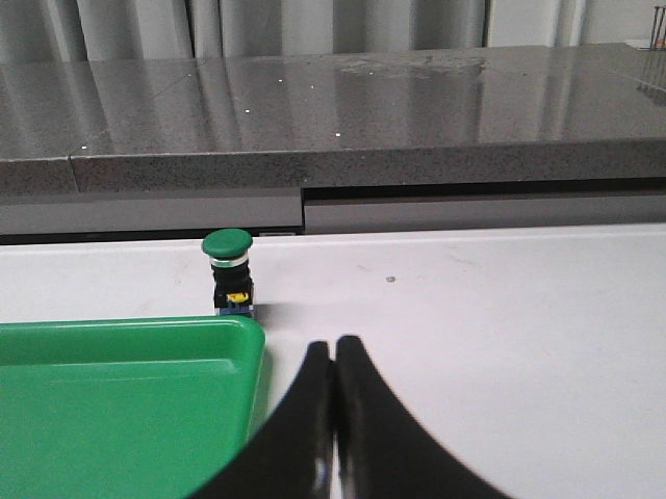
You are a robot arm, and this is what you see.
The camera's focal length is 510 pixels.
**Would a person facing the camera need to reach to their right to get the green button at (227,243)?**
yes

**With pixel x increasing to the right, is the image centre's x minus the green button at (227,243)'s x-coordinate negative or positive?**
positive

